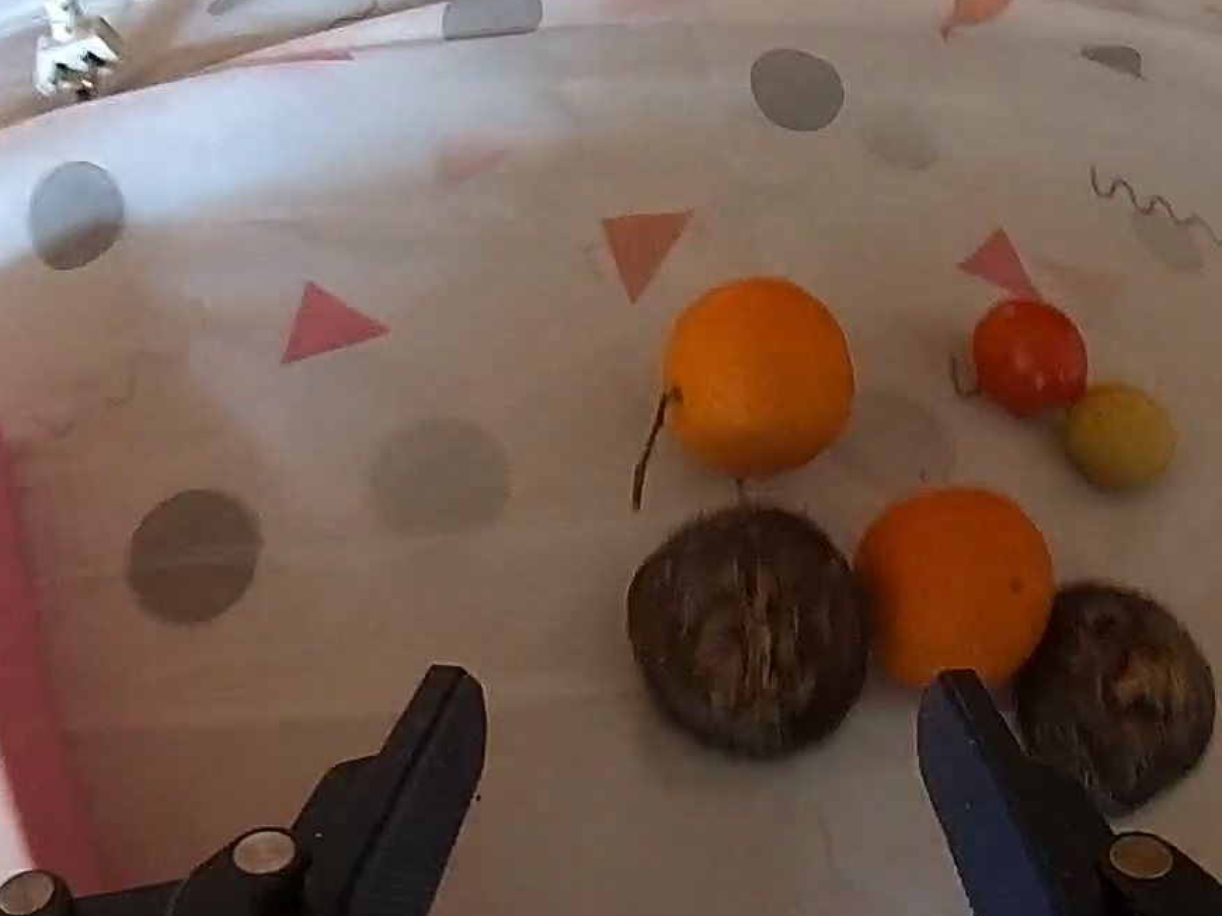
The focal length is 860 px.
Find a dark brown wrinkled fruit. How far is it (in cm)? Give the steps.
Position in the image: (748, 626)
Edge pixels: (708, 514), (795, 750)
Apparent span = √((795 − 708)² + (750 − 514)²) = 252 px
Real span ≈ 4.3 cm
Distance from the camera = focal length × real span / apparent span = 860 × 4.3 / 252 = 14.7 cm
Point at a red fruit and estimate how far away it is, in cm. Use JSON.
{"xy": [1029, 354], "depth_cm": 19.5}
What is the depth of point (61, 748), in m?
0.122
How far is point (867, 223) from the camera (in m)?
0.236
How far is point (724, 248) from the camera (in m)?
0.222
